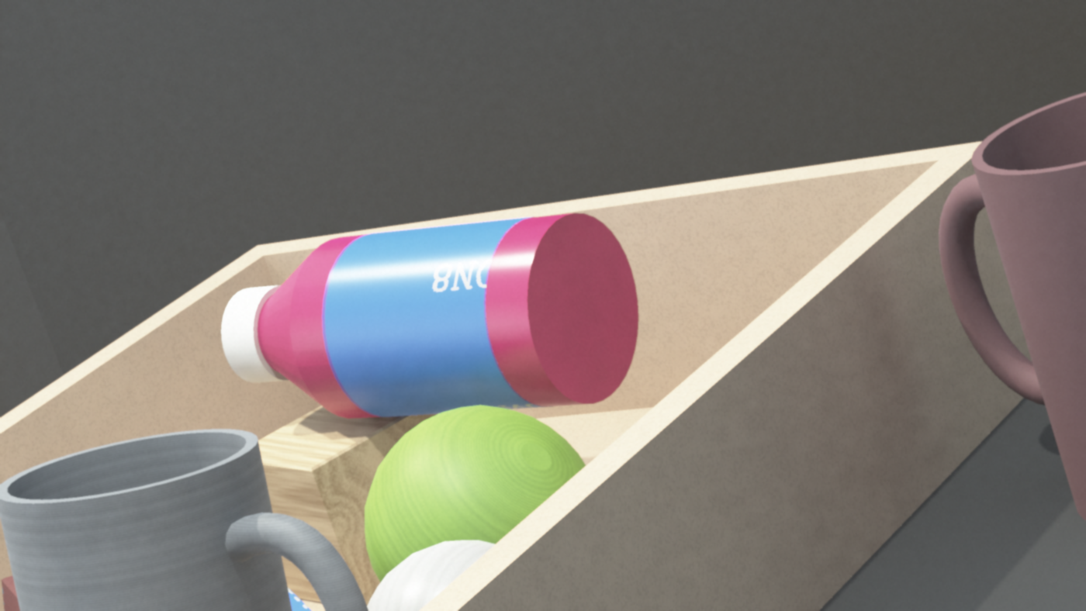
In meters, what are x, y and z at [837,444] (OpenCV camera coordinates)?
(0.082, 0.039, 0.939)

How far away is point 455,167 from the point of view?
153.5 cm

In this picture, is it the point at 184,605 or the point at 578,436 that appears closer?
the point at 184,605

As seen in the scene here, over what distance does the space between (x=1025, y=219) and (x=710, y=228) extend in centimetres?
21.1

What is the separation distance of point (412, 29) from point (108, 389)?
433 mm

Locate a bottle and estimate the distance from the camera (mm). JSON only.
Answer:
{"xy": [446, 319], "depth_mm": 982}

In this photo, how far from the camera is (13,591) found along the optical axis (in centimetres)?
95.7

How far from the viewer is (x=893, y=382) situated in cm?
96.6

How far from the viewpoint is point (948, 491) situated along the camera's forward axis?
3.197ft

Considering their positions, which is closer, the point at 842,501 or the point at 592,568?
the point at 592,568

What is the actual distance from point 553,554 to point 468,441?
0.117 meters

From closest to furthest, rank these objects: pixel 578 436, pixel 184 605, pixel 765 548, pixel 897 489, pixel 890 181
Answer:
pixel 184 605
pixel 765 548
pixel 897 489
pixel 890 181
pixel 578 436

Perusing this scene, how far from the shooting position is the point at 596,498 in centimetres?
84.5

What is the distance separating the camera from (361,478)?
102.6 centimetres

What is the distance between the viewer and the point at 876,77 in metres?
1.415

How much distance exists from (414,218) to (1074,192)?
715 mm

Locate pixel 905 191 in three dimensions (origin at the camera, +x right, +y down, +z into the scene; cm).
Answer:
(10.8, -3.4, 100.4)

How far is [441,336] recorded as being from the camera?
3.228ft
